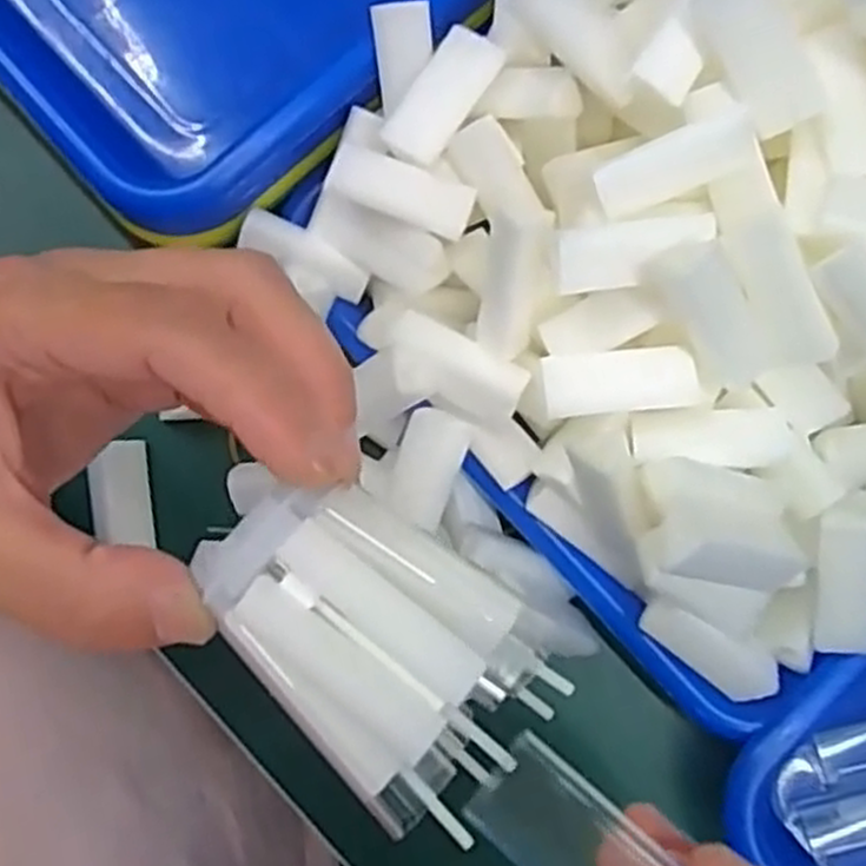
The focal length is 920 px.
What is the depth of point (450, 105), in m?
0.28
